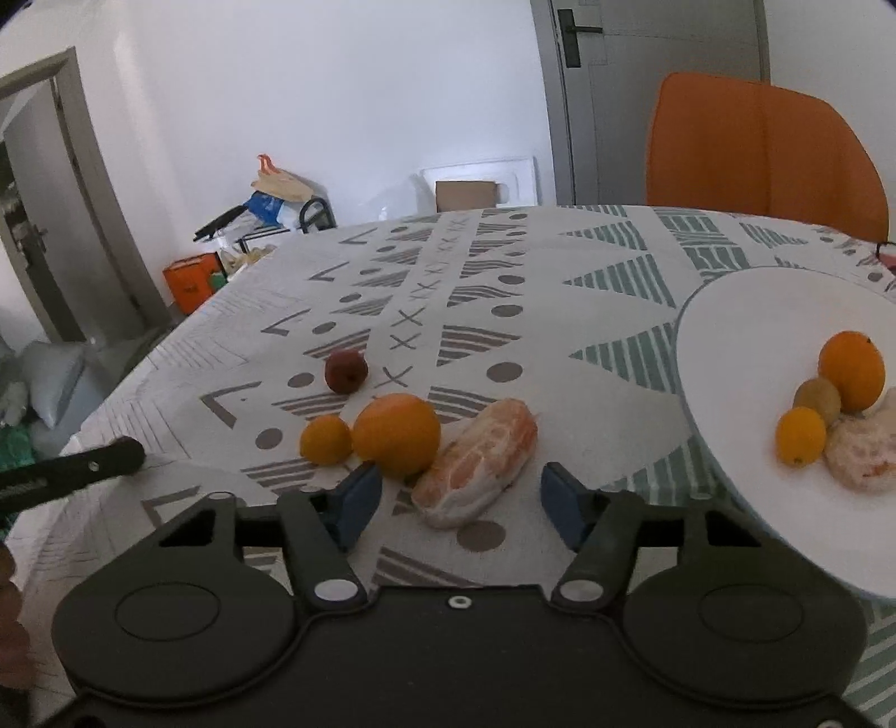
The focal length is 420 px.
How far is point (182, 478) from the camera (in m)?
0.199
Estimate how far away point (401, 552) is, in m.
0.153
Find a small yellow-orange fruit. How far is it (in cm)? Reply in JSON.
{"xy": [801, 437], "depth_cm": 12.6}
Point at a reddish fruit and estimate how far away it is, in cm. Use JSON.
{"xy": [346, 371], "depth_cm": 22.6}
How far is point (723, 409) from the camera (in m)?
0.147
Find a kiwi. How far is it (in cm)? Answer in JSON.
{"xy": [816, 399], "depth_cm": 13.3}
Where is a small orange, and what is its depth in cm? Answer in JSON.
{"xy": [326, 438], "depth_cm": 18.7}
